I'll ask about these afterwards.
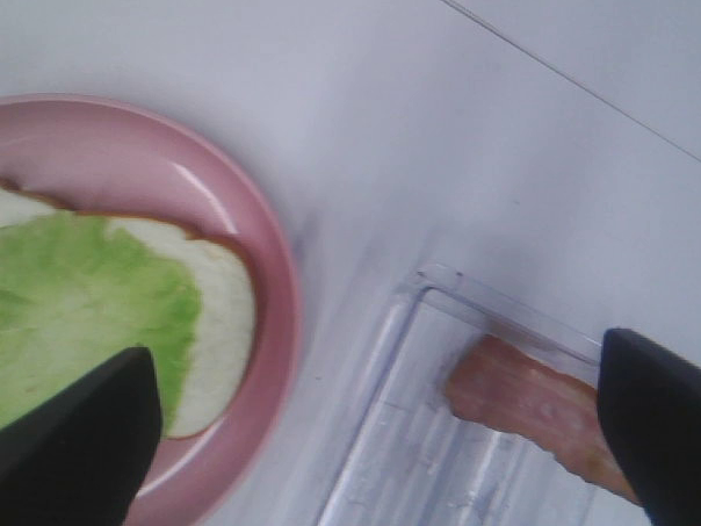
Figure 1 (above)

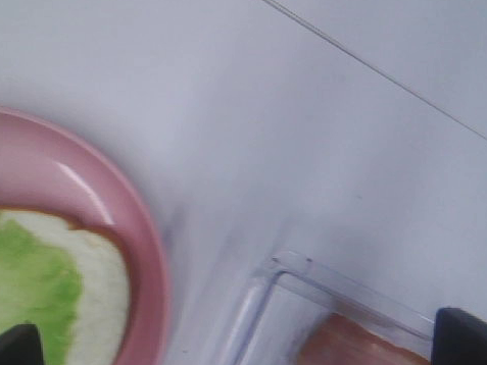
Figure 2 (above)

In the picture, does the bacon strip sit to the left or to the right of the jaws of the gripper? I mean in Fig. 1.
right
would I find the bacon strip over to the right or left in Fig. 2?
right
